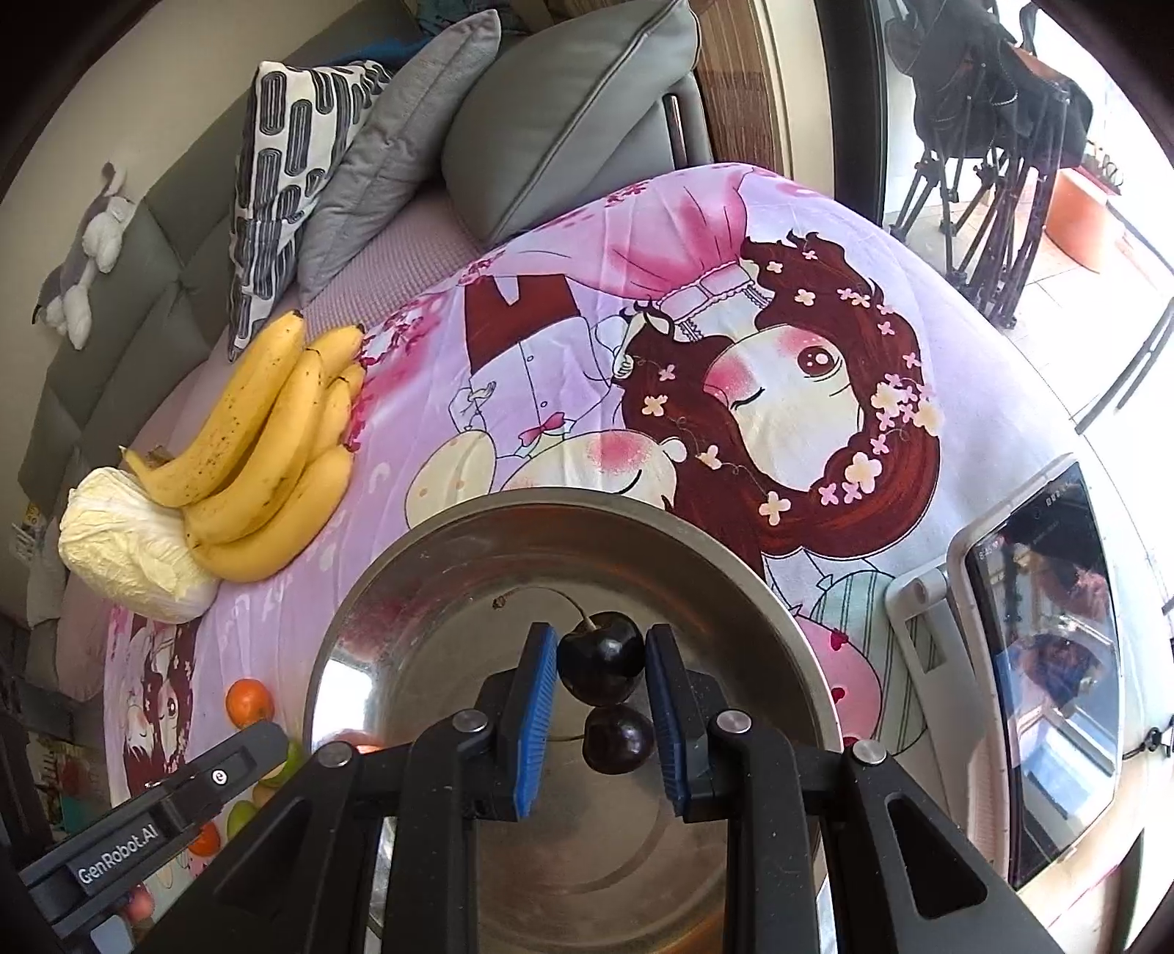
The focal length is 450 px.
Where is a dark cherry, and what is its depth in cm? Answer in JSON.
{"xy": [600, 661], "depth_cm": 11.9}
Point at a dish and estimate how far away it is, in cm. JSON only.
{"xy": [382, 588], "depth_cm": 19.3}
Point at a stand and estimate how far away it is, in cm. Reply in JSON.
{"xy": [939, 673], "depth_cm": 12.8}
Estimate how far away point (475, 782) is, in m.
0.066
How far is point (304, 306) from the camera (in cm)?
41.9
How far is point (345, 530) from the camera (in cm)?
24.8
